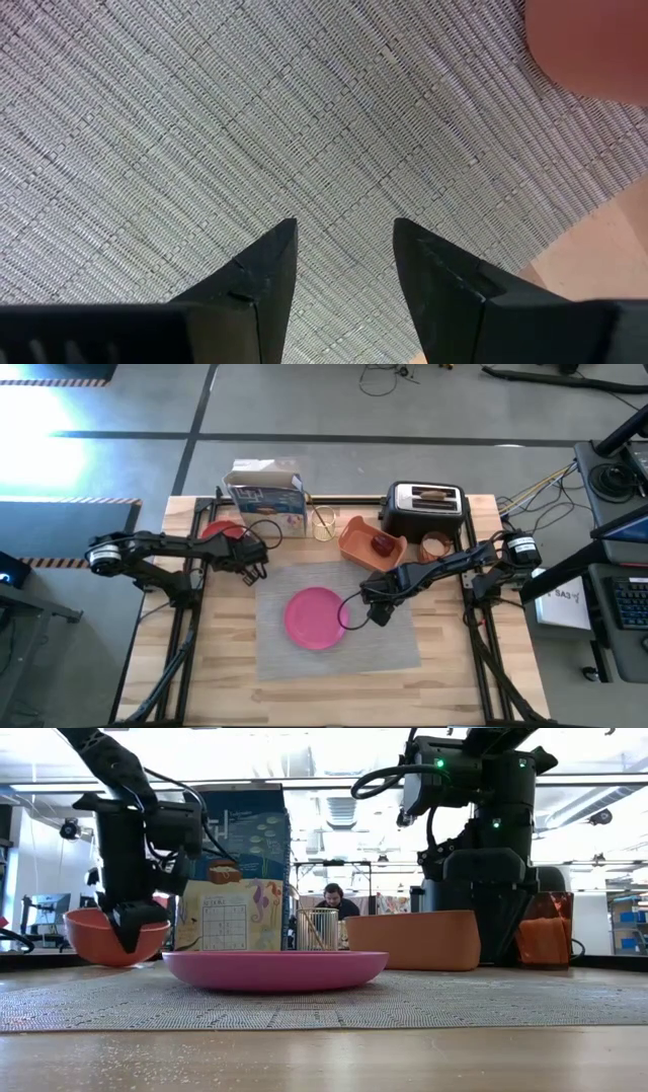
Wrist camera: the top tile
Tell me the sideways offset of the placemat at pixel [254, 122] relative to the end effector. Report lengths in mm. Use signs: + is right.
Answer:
-36
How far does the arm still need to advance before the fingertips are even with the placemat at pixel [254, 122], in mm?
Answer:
27
